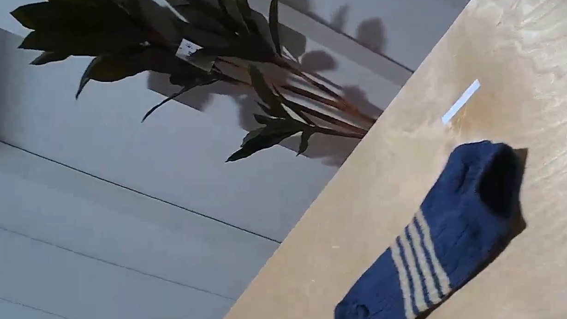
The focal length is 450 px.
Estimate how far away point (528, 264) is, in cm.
24.4
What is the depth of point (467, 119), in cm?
34.1
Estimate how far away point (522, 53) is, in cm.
30.7
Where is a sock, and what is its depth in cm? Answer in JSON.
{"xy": [457, 228], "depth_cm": 28.3}
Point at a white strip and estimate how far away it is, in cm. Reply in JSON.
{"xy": [474, 85], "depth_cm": 34.7}
